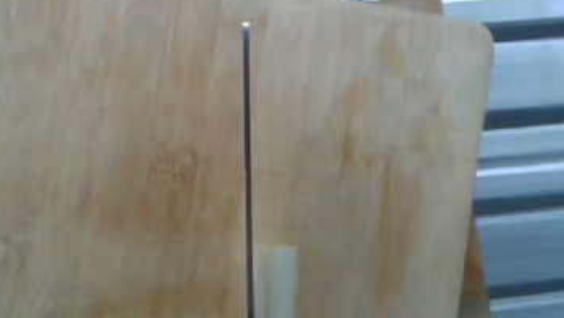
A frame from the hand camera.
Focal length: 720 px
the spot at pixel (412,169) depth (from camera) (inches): 11.9
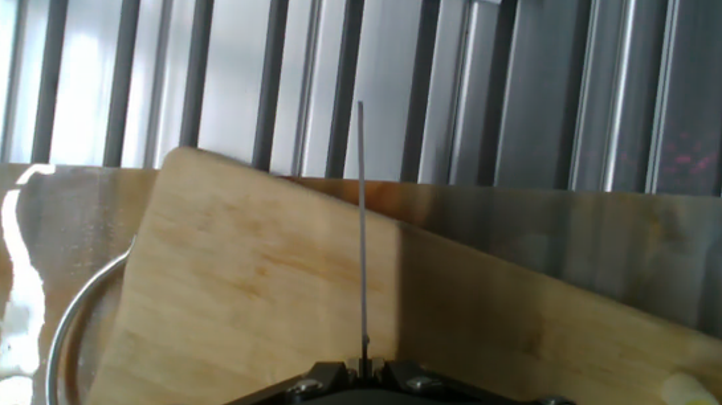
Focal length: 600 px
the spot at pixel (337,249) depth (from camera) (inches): 11.8
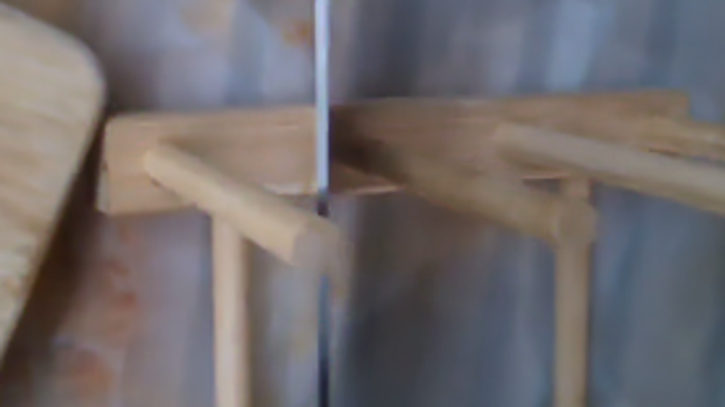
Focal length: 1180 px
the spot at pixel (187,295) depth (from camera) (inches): 11.1
